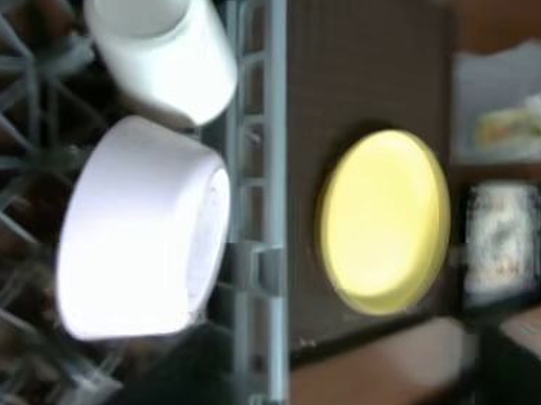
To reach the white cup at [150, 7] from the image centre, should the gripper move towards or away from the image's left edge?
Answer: Towards
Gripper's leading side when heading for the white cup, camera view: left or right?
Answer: Left
